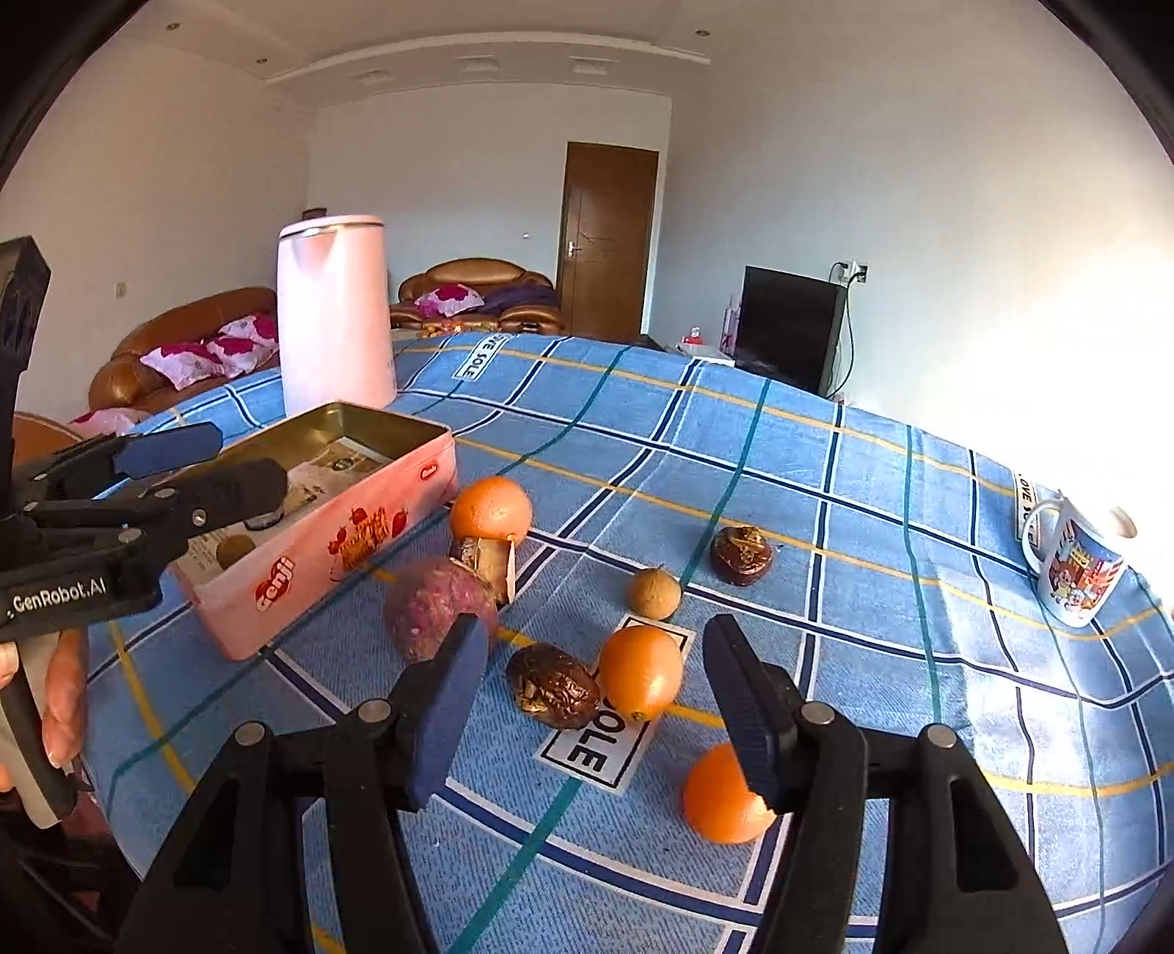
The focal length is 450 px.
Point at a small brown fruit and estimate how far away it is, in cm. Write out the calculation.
Position in the image: (654, 593)
Endpoints: (627, 594), (682, 594)
Size in the image = 682 - 627 = 55 px
Real size ~ 2.7 cm
Distance = focal length * real size / size in the image = 450 * 2.7 / 55 = 22.1 cm
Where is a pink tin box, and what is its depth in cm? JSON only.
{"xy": [345, 544], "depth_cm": 22.0}
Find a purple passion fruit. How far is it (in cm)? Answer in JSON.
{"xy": [434, 610], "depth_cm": 16.0}
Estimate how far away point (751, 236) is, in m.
2.12
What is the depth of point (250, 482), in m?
0.11
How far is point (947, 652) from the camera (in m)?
0.19
